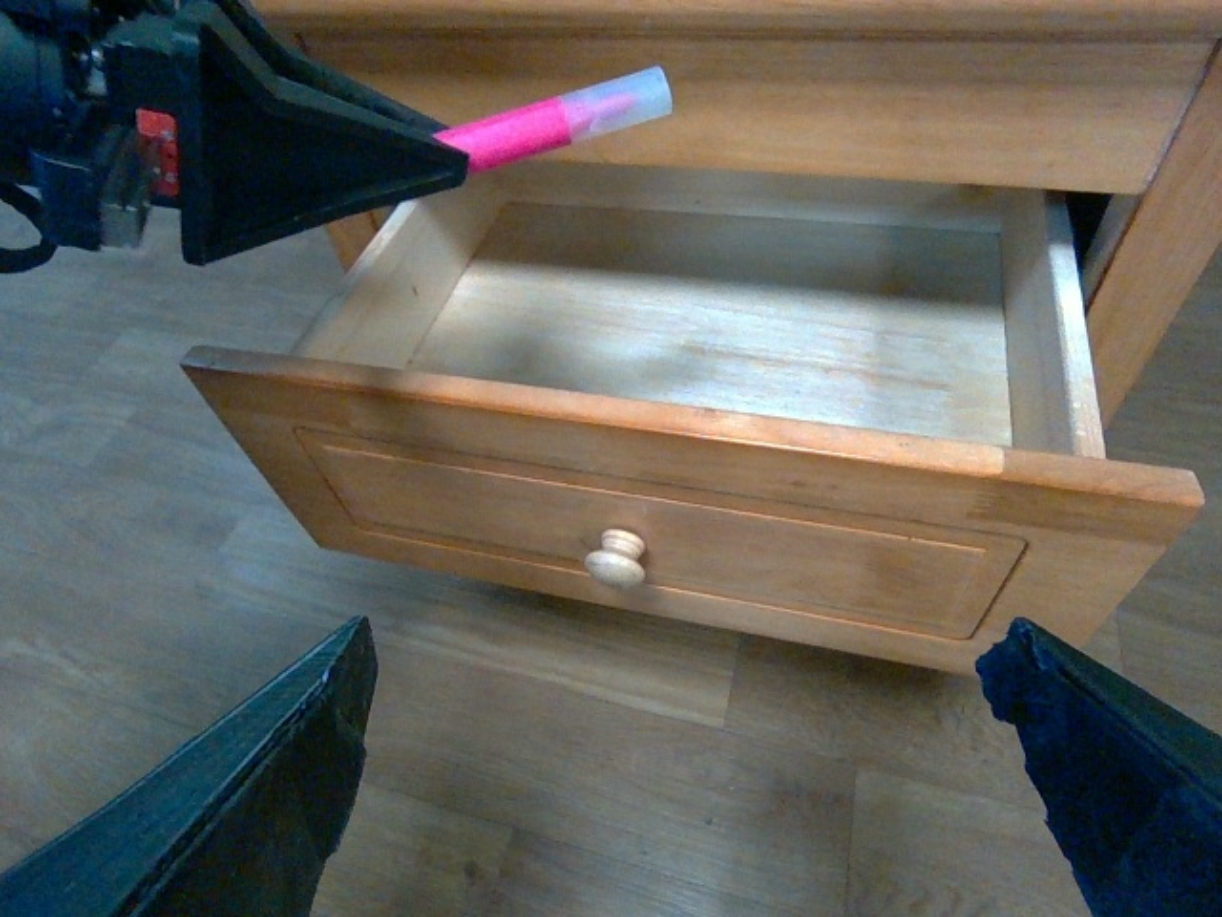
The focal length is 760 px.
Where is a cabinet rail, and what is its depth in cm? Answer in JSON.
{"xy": [766, 75], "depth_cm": 31.2}
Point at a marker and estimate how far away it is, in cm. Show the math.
Position in the image: (518, 130)
Opposite edges: (462, 151), (668, 89)
Span in pixels = √((668 − 462)² + (151 − 89)²) = 215 px
Real span ≈ 7.0 cm
Depth = focal length × real span ÷ span in pixels = 760 × 7.0 ÷ 215 = 24.7 cm
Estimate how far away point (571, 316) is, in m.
0.467
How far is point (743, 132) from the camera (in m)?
0.333
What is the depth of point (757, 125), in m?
0.329
